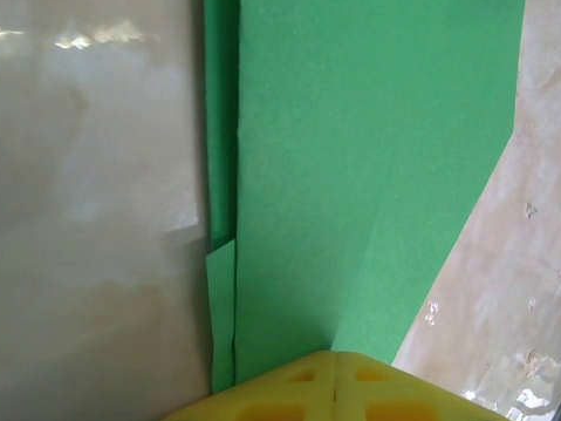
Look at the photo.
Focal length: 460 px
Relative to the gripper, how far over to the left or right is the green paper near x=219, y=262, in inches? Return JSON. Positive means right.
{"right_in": -0.6}
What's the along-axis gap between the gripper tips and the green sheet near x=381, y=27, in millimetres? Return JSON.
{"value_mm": 12}
